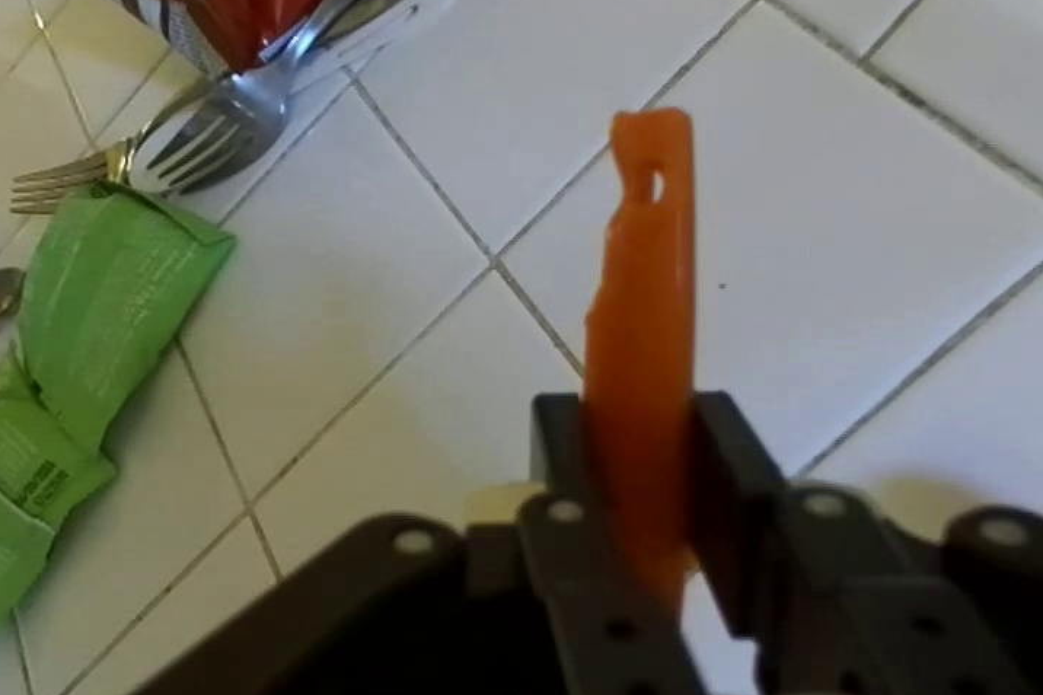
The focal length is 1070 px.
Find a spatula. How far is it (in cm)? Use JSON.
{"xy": [650, 277], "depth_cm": 15.8}
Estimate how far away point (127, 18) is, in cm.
52.1
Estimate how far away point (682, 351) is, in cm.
15.9
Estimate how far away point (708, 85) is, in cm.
30.0
